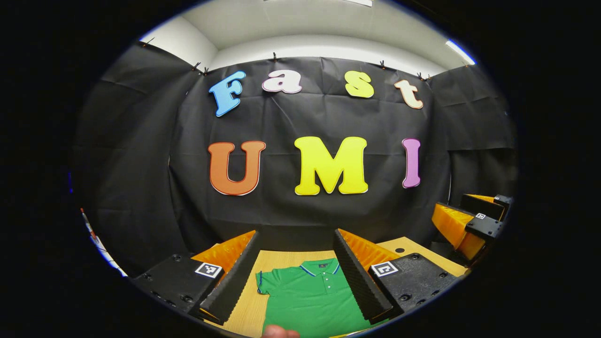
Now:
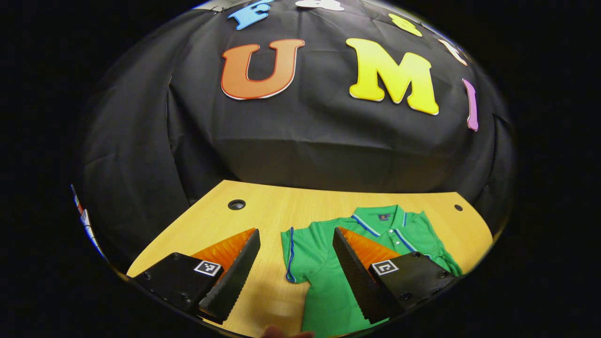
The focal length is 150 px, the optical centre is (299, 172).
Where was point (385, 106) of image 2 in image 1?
[321, 197]
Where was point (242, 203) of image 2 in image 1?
hidden
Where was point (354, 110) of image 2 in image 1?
[299, 203]
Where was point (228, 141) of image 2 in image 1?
[219, 220]
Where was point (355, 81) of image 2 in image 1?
[298, 182]
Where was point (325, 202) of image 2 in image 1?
[283, 260]
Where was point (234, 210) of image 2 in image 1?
hidden
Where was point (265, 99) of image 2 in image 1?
[241, 196]
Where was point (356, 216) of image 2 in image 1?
[302, 266]
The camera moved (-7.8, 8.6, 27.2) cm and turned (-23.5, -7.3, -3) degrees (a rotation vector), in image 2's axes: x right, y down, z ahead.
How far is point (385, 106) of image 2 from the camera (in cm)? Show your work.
Same point in image 1: (321, 197)
Lens distortion: too large to triangulate
Depth by eye ≈ 35.0 cm
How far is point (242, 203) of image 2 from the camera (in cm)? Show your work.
Same point in image 1: hidden, so can't triangulate
Depth by eye ≈ 38.4 cm
